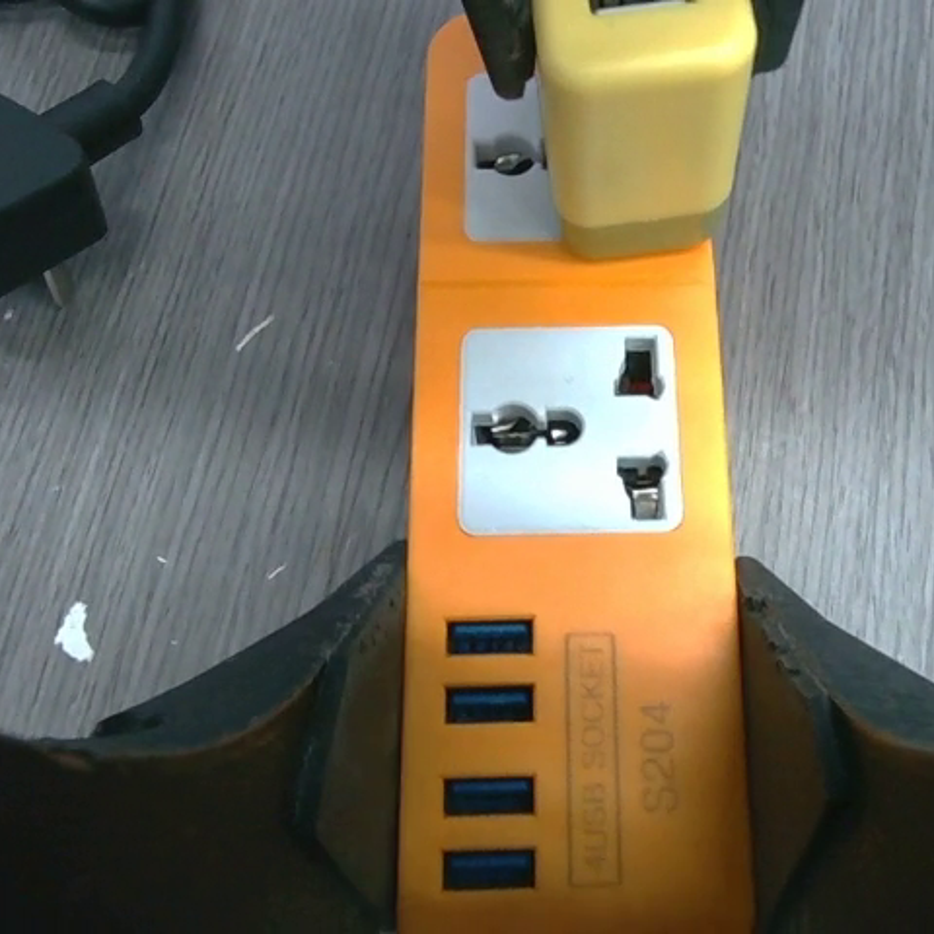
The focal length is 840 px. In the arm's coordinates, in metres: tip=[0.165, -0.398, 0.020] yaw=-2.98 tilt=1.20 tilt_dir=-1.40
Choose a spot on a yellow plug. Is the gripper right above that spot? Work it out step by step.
Yellow plug: pixel (645, 59)
Where the gripper would land: (577, 573)
Error right in the picture ~ 0.010 m
Error up in the picture ~ 0.045 m
Picture right, in the arm's axes = (cos(yaw), sin(yaw)) = (cos(-2.98), sin(-2.98)) = (-0.987, -0.161)
Picture up, in the arm's axes = (-sin(yaw), cos(yaw)) = (0.161, -0.987)
Move = error right * picture right + error up * picture up = 0.010 * (-0.987, -0.161) + 0.045 * (0.161, -0.987) = (-0.003, -0.046) m
Target = tip + move = (0.165, -0.398) + (-0.003, -0.046) = (0.162, -0.444) m
Length of the move = sqrt((-0.003)**2 + (-0.046)**2) = 0.046 m
Lined up (within 0.02 m)? 0.046 >= 0.02, so no
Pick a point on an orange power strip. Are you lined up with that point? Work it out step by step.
Orange power strip: pixel (576, 831)
Where the gripper would land: (577, 573)
Error right in the picture ~ 0.002 m
Error up in the picture ~ -0.040 m
Picture right, in the arm's axes = (cos(yaw), sin(yaw)) = (cos(-2.98), sin(-2.98)) = (-0.987, -0.161)
Picture up, in the arm's axes = (-sin(yaw), cos(yaw)) = (0.161, -0.987)
Move = error right * picture right + error up * picture up = 0.002 * (-0.987, -0.161) + (-0.040) * (0.161, -0.987) = (-0.008, 0.039) m
Target = tip + move = (0.165, -0.398) + (-0.008, 0.039) = (0.157, -0.359) m
Length of the move = sqrt((-0.008)**2 + 0.039**2) = 0.040 m
Lined up (within 0.02 m)? 0.040 >= 0.02, so no
